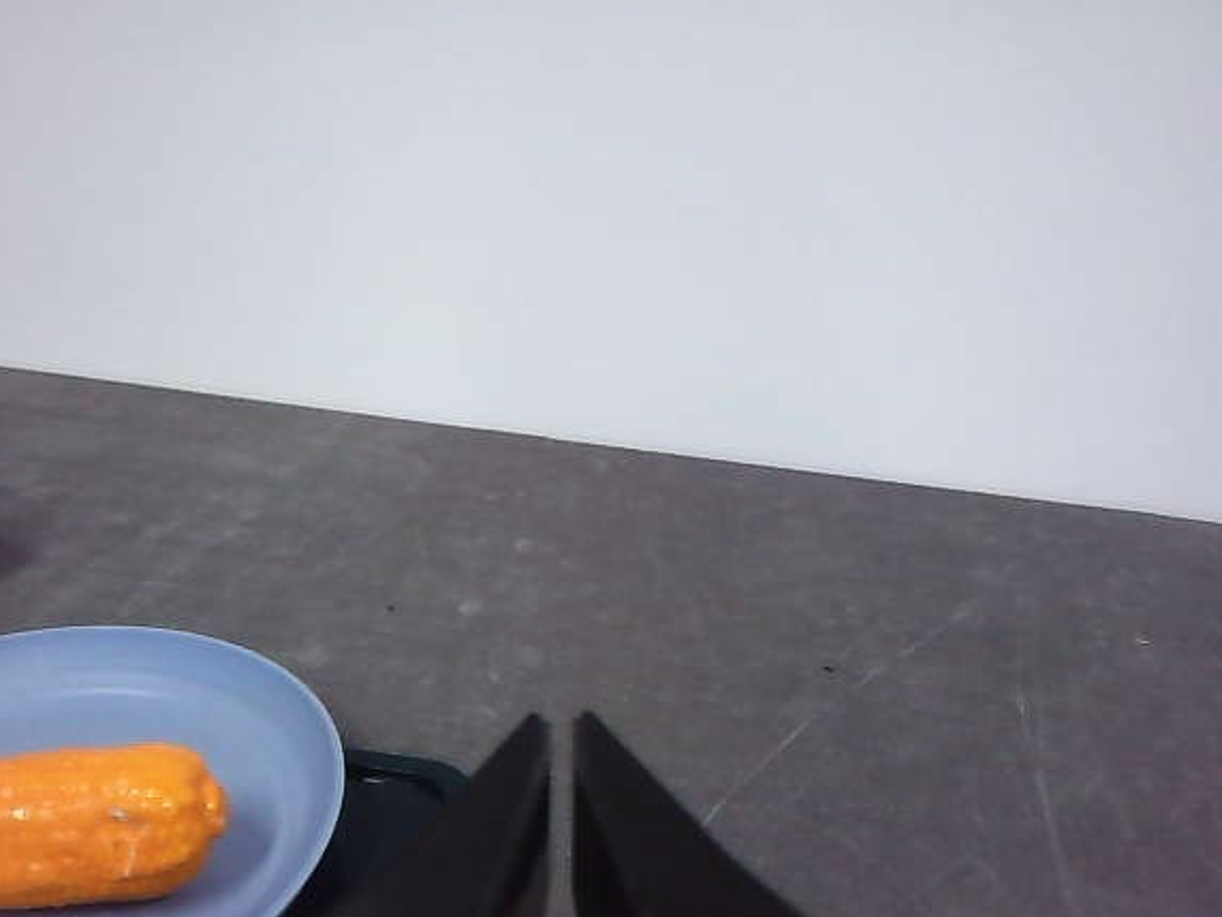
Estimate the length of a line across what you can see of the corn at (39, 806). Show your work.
Actual span ≈ 4.5 cm
Opposite edges: (36, 752), (45, 906)
Span in the image = √((45 - 36)² + (906 - 752)²) = 154 px
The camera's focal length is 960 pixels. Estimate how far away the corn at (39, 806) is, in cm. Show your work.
Distance from the camera = focal length · actual span / span in the image = 960 · 4.5 / 154 = 28.1 cm
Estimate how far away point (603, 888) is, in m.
0.090
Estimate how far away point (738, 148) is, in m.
0.659
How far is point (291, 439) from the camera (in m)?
0.709
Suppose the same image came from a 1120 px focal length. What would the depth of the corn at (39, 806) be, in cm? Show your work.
Distance from the camera = focal length · actual span / span in the image = 1120 · 4.5 / 154 = 32.7 cm
